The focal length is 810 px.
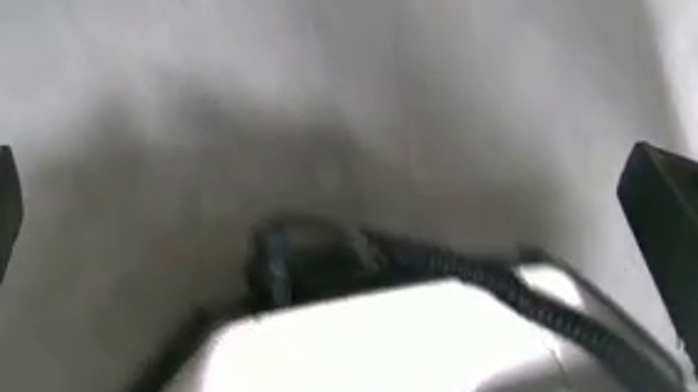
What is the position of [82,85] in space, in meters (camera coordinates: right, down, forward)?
(-0.219, -0.091, 0.647)

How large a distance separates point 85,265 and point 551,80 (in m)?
0.47

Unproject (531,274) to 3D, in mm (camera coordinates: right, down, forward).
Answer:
(115, 51, 529)

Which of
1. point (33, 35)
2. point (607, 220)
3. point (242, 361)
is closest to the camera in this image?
point (242, 361)

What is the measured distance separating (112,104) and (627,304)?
0.55m

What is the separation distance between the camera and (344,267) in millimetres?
509

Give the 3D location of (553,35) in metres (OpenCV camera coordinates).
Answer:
(0.191, -0.151, 0.790)

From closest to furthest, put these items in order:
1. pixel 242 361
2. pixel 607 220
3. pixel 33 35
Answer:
1. pixel 242 361
2. pixel 33 35
3. pixel 607 220

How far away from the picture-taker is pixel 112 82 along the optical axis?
655mm

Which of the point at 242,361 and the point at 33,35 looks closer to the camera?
the point at 242,361

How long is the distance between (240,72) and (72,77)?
14.0 cm

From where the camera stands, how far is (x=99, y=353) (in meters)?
0.69

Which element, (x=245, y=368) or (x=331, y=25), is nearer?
(x=245, y=368)

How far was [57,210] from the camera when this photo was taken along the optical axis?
65.5cm

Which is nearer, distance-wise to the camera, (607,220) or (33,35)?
(33,35)

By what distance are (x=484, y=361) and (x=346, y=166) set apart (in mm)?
265

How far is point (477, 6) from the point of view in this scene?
29.88 inches

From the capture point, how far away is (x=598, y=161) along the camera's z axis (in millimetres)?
825

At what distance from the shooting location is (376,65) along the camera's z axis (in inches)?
28.79

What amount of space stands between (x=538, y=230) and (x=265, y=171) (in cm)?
28.3

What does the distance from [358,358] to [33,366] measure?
0.33 m

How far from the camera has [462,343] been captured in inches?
20.33

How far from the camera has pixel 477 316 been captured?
515 mm
